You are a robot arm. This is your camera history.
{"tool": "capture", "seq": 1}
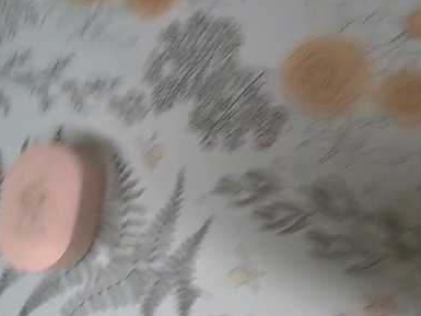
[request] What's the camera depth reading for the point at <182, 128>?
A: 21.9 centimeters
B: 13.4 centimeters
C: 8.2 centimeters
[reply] A: 21.9 centimeters
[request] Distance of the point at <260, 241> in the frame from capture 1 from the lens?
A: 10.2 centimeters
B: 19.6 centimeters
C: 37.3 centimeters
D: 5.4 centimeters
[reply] B: 19.6 centimeters
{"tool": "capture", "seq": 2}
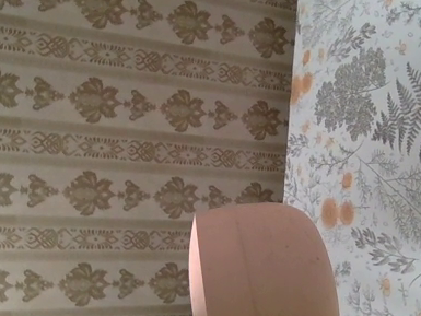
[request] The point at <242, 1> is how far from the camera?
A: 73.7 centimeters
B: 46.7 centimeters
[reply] A: 73.7 centimeters
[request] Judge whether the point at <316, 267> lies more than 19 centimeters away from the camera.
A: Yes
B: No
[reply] B: No
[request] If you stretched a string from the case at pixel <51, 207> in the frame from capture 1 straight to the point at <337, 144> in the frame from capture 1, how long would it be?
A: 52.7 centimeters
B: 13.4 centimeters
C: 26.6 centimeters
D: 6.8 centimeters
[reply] B: 13.4 centimeters
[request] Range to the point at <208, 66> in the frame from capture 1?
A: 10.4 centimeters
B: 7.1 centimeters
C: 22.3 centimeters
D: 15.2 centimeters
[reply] C: 22.3 centimeters
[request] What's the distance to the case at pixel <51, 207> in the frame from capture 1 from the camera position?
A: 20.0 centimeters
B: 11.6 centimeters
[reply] A: 20.0 centimeters
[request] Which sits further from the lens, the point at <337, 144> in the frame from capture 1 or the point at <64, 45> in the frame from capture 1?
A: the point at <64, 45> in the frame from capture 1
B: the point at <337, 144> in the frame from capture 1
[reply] A: the point at <64, 45> in the frame from capture 1
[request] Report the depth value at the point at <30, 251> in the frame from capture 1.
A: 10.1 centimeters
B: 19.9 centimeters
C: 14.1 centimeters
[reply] B: 19.9 centimeters
